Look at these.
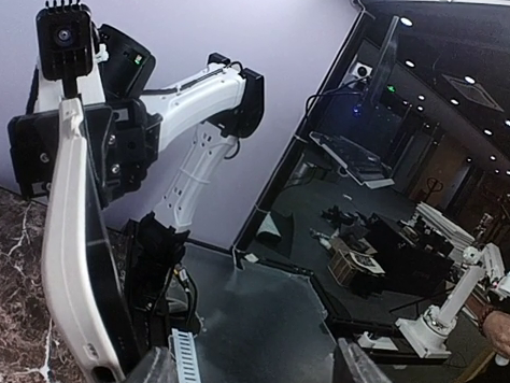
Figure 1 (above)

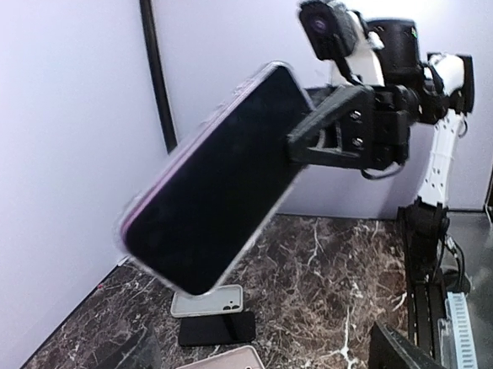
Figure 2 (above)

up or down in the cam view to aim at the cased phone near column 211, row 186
up

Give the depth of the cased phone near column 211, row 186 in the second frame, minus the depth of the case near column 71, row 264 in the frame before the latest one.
7.3 centimetres

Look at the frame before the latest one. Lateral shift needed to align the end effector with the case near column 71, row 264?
left 4.6 centimetres

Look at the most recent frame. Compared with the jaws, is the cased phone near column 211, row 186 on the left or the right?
left

